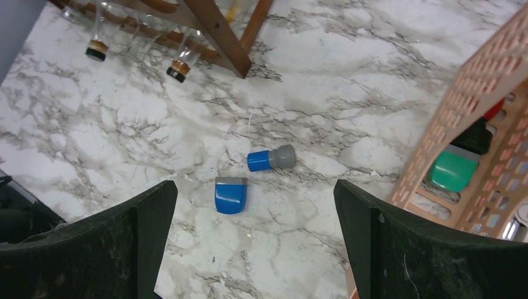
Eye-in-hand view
Q1. With 9.1 inches more along my pointing direction, would I still be short of the blue cap near (x=230, y=186)? Return a boolean.
A1. false

Q2. With respect to the gripper, is the blue cap near (x=230, y=186) located on the left or on the right?
A2. From what I can see, left.

